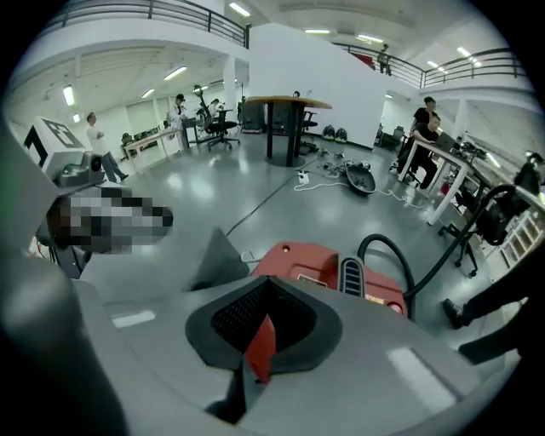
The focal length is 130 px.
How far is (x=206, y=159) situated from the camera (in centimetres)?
161.6

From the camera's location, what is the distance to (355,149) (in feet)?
8.50

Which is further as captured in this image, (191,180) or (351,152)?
(351,152)

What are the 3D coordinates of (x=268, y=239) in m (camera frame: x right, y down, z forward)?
(-0.009, 0.140, 0.691)

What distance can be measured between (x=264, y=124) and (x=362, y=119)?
267.7 centimetres

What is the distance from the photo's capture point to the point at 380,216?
84.6cm

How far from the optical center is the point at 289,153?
1.34 m

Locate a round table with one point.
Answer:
(285, 105)

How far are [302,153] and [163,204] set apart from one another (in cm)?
187.0

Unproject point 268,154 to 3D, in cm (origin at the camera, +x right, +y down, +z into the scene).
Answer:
(-2.2, -80.2, 163.0)

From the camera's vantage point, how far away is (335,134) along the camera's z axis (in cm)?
285.6

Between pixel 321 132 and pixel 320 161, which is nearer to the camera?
pixel 320 161

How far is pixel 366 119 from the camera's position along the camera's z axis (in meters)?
2.38

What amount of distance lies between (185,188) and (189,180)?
17.4 cm

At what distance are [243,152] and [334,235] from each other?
5.625 feet

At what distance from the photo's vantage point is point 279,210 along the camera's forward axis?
0.87m

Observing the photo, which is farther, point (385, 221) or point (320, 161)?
point (320, 161)

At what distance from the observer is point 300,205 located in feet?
2.99
